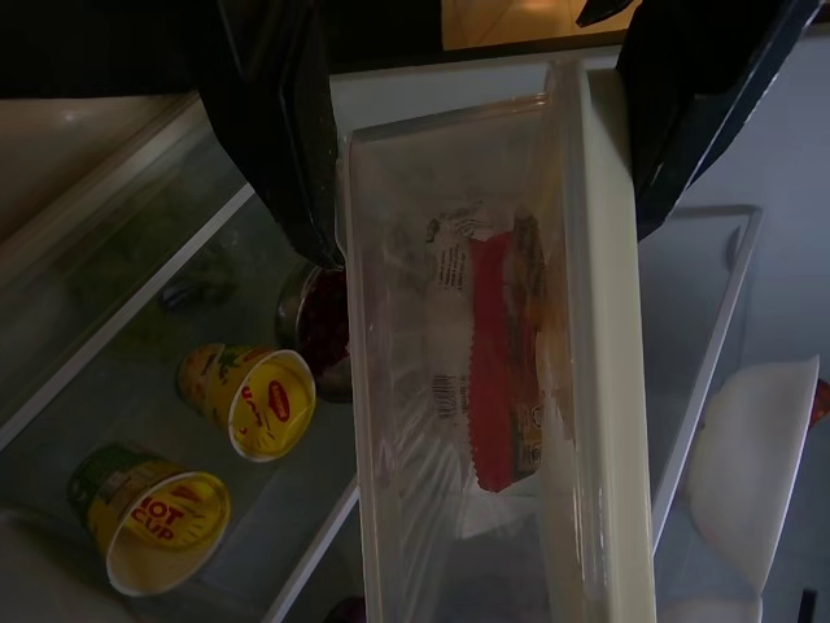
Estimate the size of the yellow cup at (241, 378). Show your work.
Real size: about 12.0 cm
Endpoints: (208, 345), (301, 436)
Size in pixels = sqrt((301 - 208)^2 + (436 - 345)^2) = 130 px
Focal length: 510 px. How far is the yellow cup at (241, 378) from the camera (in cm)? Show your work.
Distance from the camera = focal length * real size / size in pixels = 510 * 12.0 / 130 = 47.1 cm
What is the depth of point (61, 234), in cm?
57.8
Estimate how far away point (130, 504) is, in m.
0.361
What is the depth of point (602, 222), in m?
0.077
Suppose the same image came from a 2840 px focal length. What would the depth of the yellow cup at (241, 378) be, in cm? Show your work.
Distance from the camera = focal length * real size / size in pixels = 2840 * 12.0 / 130 = 262.2 cm
